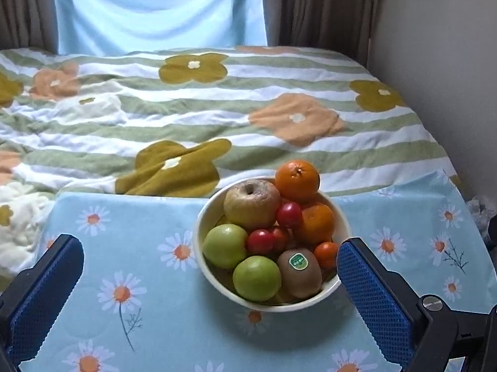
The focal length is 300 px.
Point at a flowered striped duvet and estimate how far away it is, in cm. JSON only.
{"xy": [140, 117], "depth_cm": 93.7}
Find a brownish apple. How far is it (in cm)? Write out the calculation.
Location: (251, 203)
Edges: (223, 211), (282, 198)
Span in pixels = sqrt((282 - 223)^2 + (211 - 198)^2) = 60 px
True span ≈ 7.4 cm
Depth = focal length * true span / span in pixels = 300 * 7.4 / 60 = 37.0 cm
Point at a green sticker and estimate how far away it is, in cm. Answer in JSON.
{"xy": [298, 260], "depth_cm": 31.3}
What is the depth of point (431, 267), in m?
0.323
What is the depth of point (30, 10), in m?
1.205
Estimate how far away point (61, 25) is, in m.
1.401
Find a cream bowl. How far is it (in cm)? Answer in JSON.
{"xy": [214, 278], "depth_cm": 31.0}
